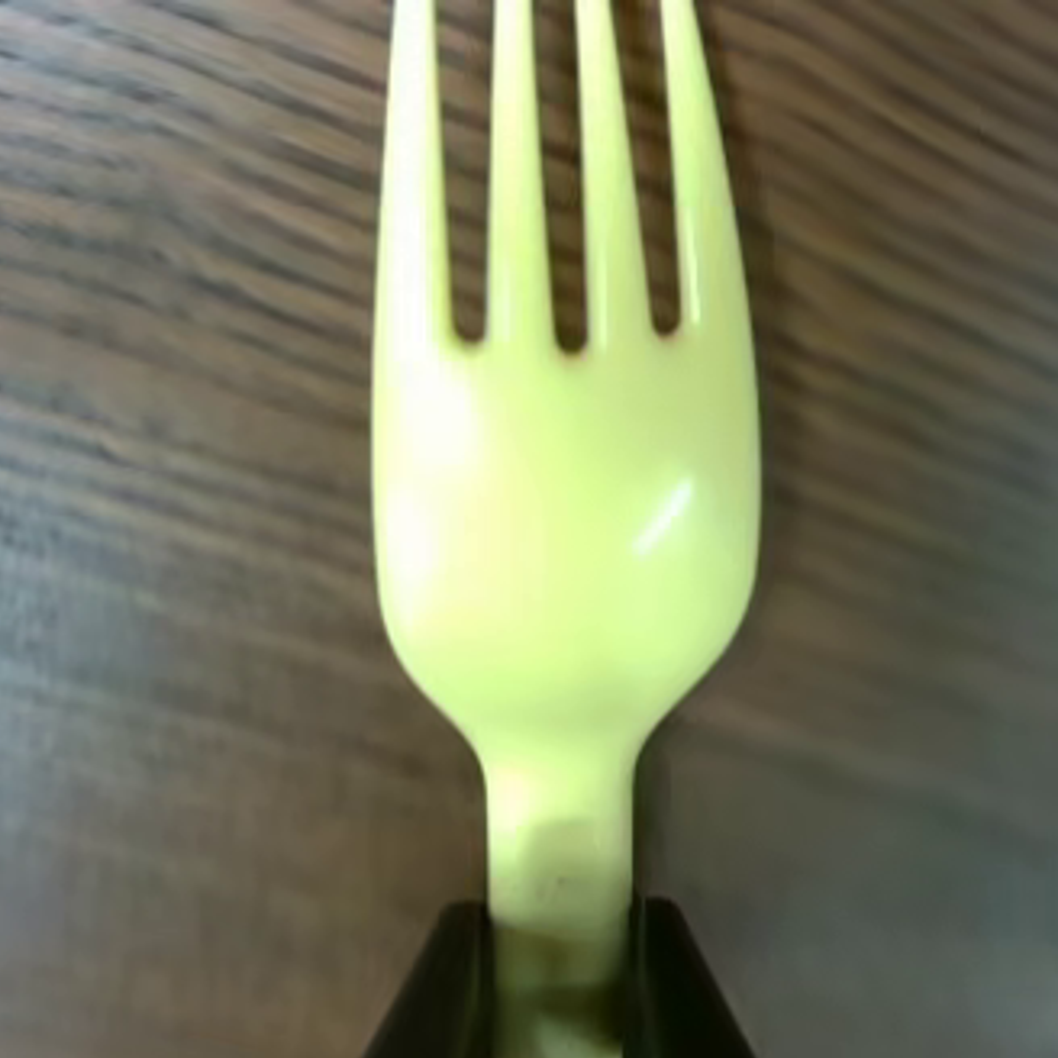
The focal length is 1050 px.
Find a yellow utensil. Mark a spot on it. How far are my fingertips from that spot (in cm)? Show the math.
Where the fingertips would meet: pixel (560, 953), depth ≈ 9.5 cm
Yellow utensil: pixel (562, 462), depth ≈ 7.7 cm
Ahead = object depth - fingertip depth = 7.7 - 9.5 = -1.8 cm
Right of the fingertips ≈ 0.0 cm
Down from the fingertips ≈ -4.3 cm
Straight-line distance = √(ahead² + right² + down²) = √((-1.8)² + 0.0² + (-4.3)²) = 4.7 cm
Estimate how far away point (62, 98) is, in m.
0.073
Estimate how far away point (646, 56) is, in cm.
7.3
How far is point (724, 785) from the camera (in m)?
0.098
